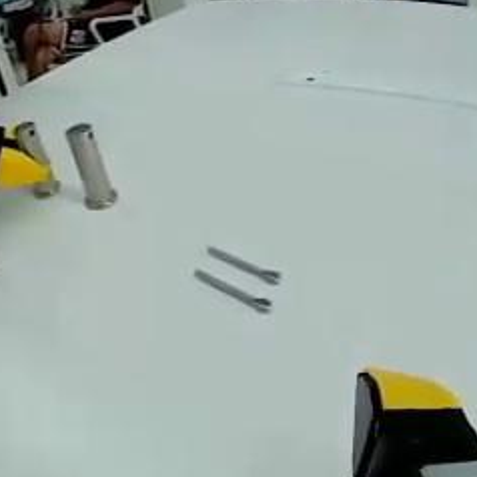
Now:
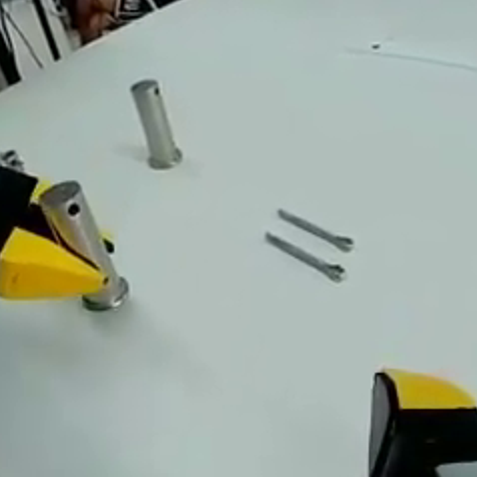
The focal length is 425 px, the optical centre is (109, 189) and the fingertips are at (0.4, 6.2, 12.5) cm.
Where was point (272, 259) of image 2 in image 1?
[200, 295]
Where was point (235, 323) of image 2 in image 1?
[164, 357]
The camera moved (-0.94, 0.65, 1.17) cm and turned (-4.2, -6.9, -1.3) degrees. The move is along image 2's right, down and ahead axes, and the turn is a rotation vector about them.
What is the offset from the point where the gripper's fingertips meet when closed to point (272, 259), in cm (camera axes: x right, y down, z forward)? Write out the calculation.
Same point in image 1: (200, 295)
Lens distortion: too large to triangulate
Depth ≈ 20.9 cm
Right of the camera ≈ 8.5 cm
Down from the camera ≈ 3.7 cm
Offset = (right, down, depth) - fingertips = (8.5, 3.7, 20.9) - (0.4, 6.2, 12.5) = (8.1, -2.5, 8.4) cm
Is that point where the fingertips would close? no
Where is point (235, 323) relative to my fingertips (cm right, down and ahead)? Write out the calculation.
Same point in image 1: (164, 357)
Lens distortion: too large to triangulate
Depth ≈ 18.5 cm
Right of the camera ≈ 5.9 cm
Down from the camera ≈ 6.2 cm
Offset = (right, down, depth) - fingertips = (5.9, 6.2, 18.5) - (0.4, 6.2, 12.5) = (5.5, 0.0, 6.0) cm
Is that point where the fingertips would close? no
